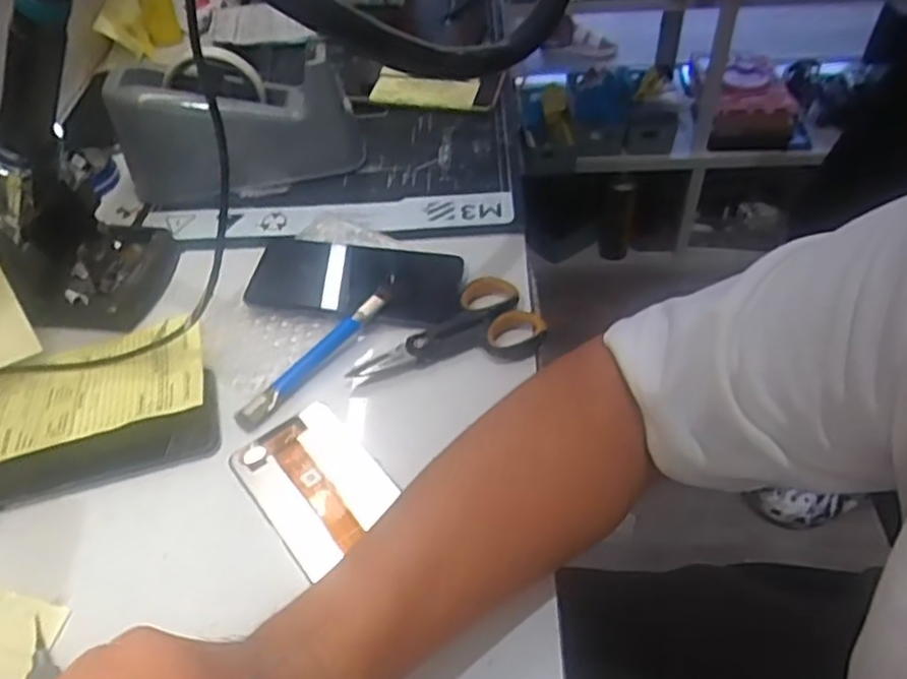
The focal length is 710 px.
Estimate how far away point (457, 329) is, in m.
0.499
